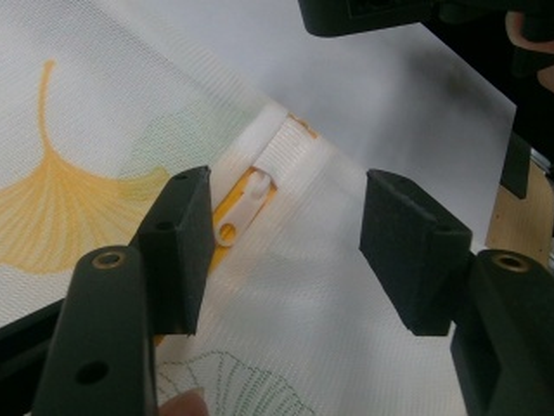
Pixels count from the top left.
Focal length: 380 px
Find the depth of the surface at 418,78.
Approximately 18.6 cm.

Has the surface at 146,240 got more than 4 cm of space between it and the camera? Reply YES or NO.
YES

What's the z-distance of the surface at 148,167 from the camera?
The surface at 148,167 sits about 10.9 cm away.

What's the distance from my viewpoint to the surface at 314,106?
14.8 cm from the camera.

